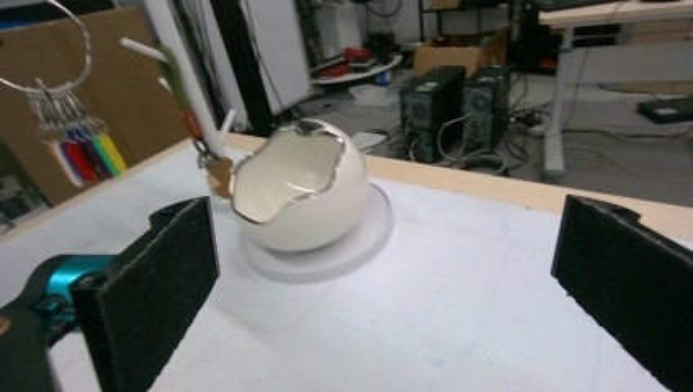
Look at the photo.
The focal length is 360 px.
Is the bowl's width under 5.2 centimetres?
no
